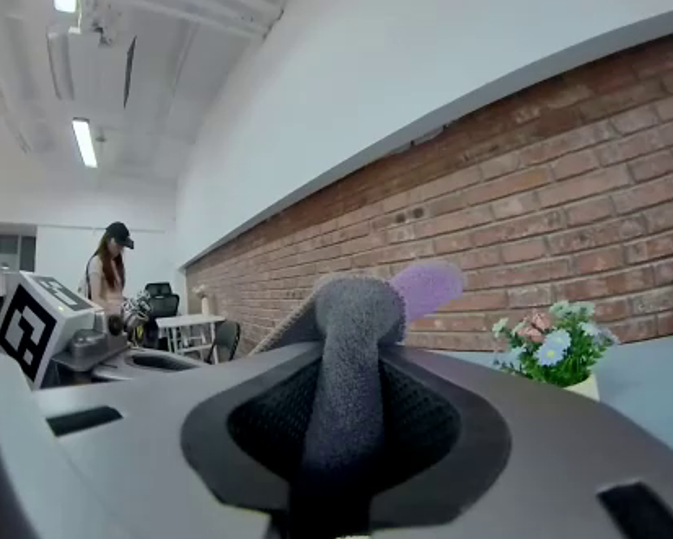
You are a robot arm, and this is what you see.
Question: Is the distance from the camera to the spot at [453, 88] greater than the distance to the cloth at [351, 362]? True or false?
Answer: True.

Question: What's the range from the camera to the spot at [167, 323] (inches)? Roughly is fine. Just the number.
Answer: 90

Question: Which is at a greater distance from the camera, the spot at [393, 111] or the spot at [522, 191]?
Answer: spot at [393, 111]

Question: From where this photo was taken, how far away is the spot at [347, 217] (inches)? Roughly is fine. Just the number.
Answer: 39

